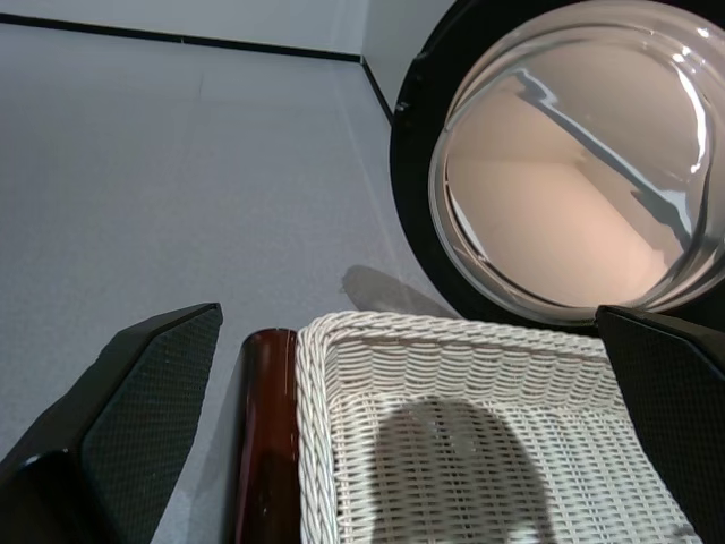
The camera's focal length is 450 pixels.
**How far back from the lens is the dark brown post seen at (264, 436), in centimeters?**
Judging by eye, the dark brown post seen at (264, 436) is 25.8 centimeters from the camera.

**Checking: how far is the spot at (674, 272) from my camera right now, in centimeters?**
Judging by eye, the spot at (674, 272) is 38.0 centimeters from the camera.

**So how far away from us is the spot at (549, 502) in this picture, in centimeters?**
In this image, the depth of the spot at (549, 502) is roughly 30.1 centimeters.

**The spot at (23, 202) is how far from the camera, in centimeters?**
Relative to the camera, the spot at (23, 202) sits at a depth of 83.8 centimeters.

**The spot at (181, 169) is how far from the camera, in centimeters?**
The spot at (181, 169) appears at a camera distance of 99.0 centimeters.

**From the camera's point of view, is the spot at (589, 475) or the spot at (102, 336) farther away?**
Depth comparison of the spot at (102, 336) and the spot at (589, 475): the farther is the spot at (102, 336).

